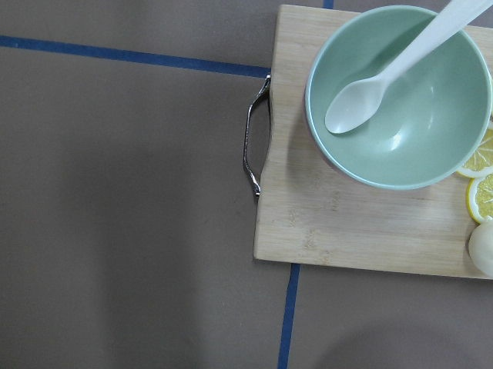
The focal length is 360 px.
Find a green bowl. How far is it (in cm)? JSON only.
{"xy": [428, 124], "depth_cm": 30.1}
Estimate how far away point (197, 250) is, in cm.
35.4
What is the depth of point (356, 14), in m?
0.332
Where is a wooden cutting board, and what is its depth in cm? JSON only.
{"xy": [320, 218], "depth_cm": 33.9}
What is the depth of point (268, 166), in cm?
33.6
